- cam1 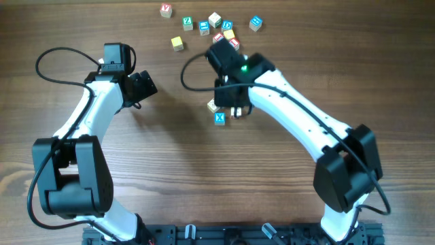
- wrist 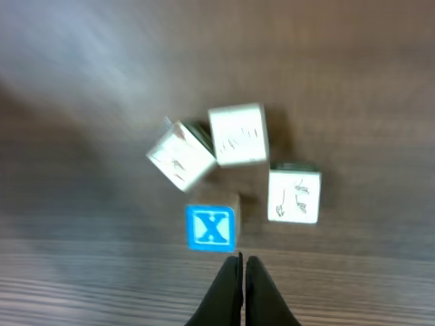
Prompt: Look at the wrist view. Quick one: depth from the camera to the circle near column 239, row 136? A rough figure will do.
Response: Roughly 168 mm.

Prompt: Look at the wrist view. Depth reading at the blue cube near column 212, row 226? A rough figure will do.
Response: 177 mm, roughly.

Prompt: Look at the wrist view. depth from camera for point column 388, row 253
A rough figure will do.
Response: 194 mm, roughly.

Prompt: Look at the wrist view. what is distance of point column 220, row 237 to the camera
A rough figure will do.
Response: Looks like 177 mm.

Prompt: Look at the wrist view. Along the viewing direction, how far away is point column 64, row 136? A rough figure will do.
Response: 225 mm, roughly.

